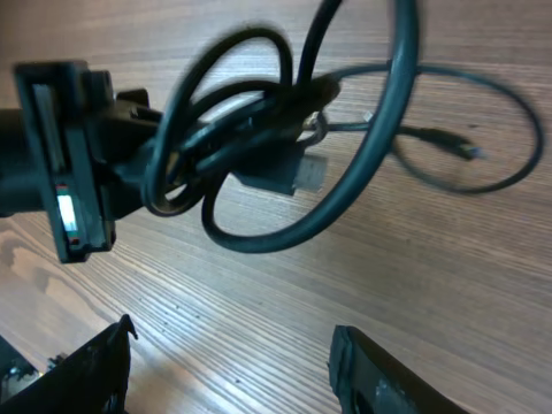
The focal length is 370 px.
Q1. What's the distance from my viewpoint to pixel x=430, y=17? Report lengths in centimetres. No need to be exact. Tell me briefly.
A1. Pixel x=430, y=17 sits about 33cm away.

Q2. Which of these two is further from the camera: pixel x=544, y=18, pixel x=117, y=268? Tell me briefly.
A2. I'd go with pixel x=117, y=268.

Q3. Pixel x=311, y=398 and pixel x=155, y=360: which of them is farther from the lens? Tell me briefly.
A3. Pixel x=155, y=360 is deeper.

